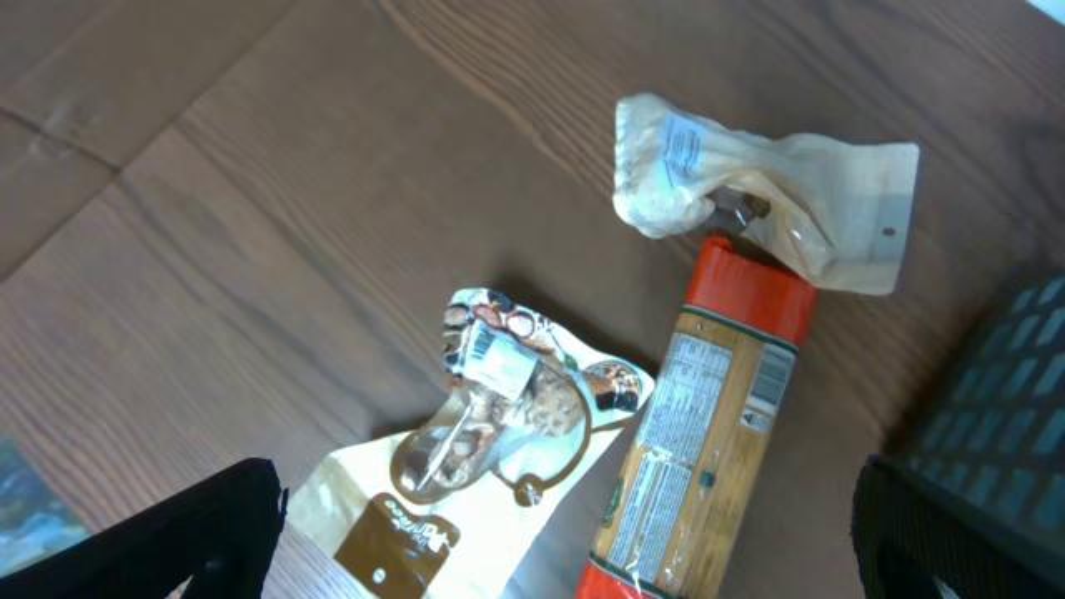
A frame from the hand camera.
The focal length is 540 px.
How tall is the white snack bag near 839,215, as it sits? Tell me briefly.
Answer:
It stands 60 millimetres high.
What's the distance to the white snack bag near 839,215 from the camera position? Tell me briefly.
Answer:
The camera is 380 millimetres from the white snack bag near 839,215.
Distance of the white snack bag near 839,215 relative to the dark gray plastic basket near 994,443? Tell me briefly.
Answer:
That's roughly 170 millimetres.
